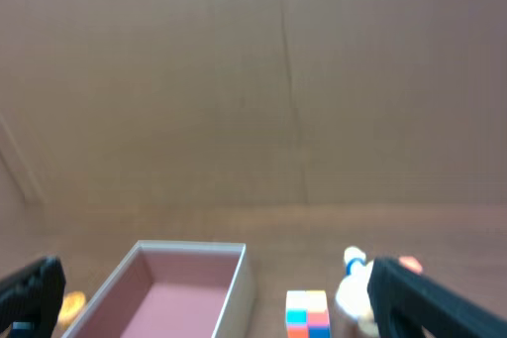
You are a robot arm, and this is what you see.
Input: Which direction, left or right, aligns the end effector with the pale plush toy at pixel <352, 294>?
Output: right
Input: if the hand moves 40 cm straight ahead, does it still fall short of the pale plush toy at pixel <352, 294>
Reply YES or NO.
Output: NO
